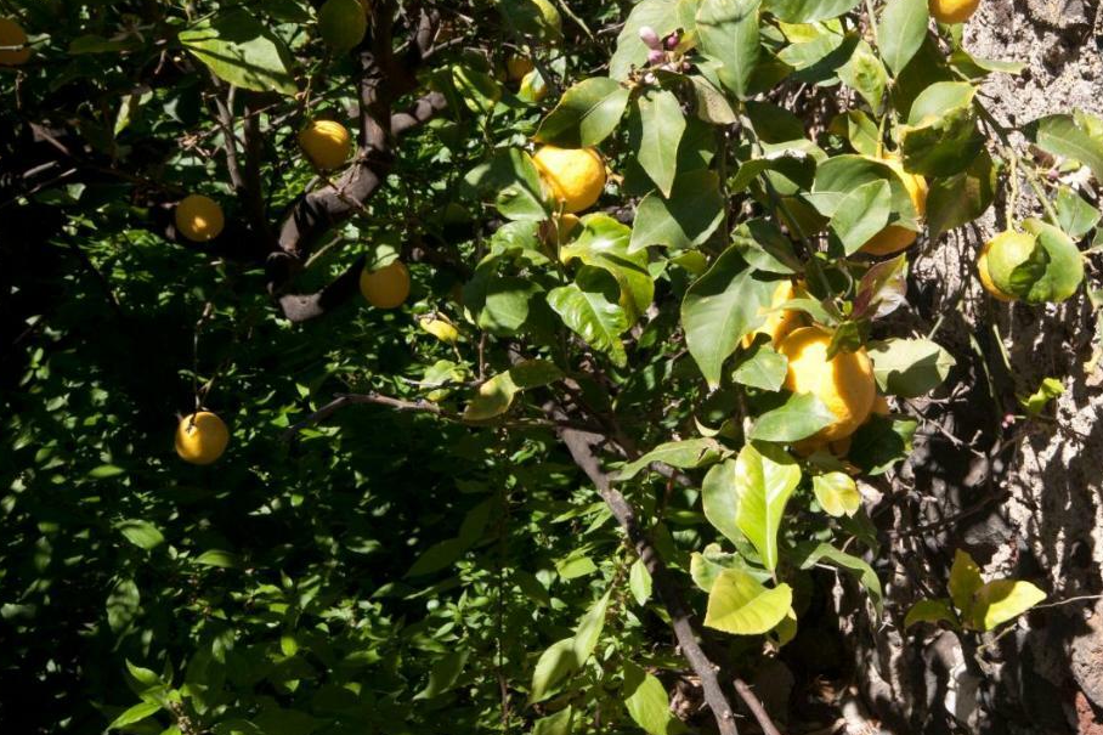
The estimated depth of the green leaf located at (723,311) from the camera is 1065mm.
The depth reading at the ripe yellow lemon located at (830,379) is 1109mm.
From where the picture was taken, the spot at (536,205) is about 1208mm away.
